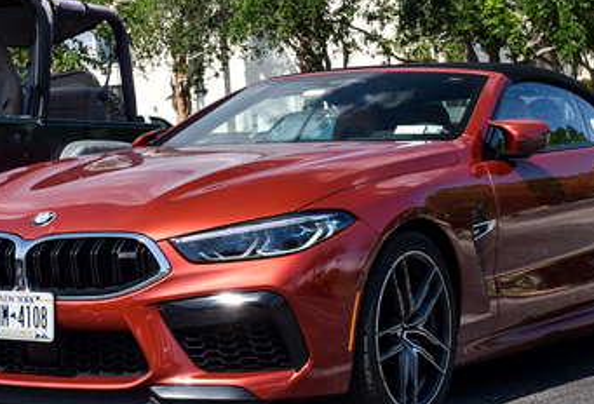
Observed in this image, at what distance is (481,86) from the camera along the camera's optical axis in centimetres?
610

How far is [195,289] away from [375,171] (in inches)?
35.8

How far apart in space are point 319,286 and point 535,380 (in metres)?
1.94

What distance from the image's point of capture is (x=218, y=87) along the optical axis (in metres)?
62.7

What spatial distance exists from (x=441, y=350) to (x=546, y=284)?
2.92ft

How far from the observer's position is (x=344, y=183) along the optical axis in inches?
191

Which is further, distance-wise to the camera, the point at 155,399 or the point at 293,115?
the point at 293,115

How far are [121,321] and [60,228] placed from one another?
1.40 ft

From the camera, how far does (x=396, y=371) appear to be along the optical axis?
16.4ft

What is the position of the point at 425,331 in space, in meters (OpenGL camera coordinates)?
(0.48, -0.49, -5.13)

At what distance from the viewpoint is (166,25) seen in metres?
48.8

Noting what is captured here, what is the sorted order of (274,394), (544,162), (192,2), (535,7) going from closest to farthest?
(274,394) → (544,162) → (535,7) → (192,2)

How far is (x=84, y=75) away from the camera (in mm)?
9476

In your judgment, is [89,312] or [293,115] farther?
[293,115]

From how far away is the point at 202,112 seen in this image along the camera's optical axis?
6.81 meters

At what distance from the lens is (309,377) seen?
461 centimetres

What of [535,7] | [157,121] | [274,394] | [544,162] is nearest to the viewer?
[274,394]

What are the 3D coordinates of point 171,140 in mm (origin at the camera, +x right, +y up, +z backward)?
(-597, 294, -6480)

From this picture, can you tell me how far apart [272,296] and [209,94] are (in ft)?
195

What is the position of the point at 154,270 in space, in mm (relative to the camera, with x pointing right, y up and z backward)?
(-481, -232, -4585)

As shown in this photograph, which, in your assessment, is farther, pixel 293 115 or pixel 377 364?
pixel 293 115

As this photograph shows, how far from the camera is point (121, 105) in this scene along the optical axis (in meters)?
9.48

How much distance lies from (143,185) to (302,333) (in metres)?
0.88
